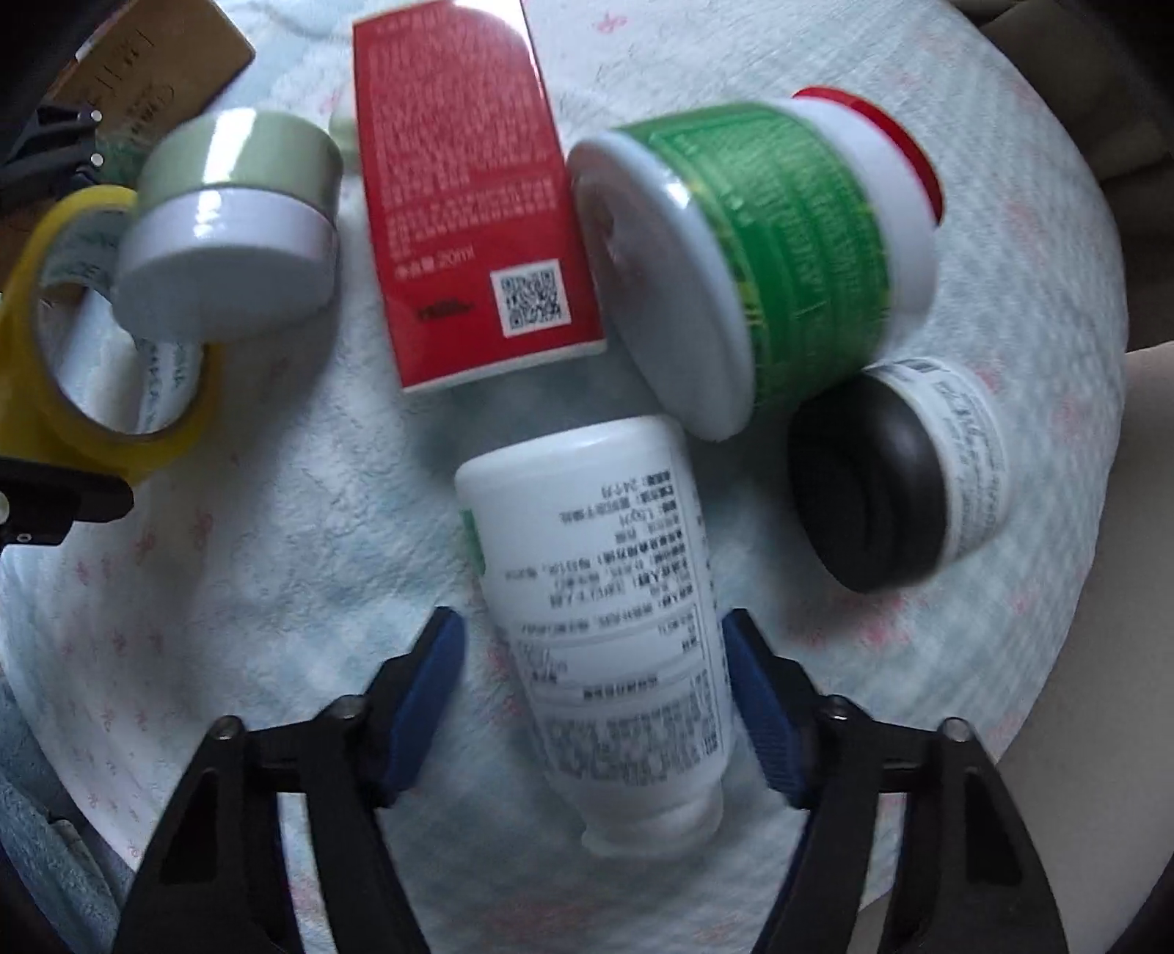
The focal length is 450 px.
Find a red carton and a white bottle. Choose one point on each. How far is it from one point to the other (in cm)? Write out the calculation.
Red carton: pixel (446, 157), depth ~ 5.5 cm
White bottle: pixel (585, 525), depth ~ 7.3 cm
Gap across the image ~ 6.4 cm
Depth gap = 7.3 - 5.5 = 1.8 cm
Straight-line distance = sqrt(gap across the image**2 + depth gap**2) = sqrt(6.4**2 + 1.8**2) = 6.6 cm
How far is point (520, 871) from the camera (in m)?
0.11
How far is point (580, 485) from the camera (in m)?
0.07
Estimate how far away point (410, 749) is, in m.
0.07
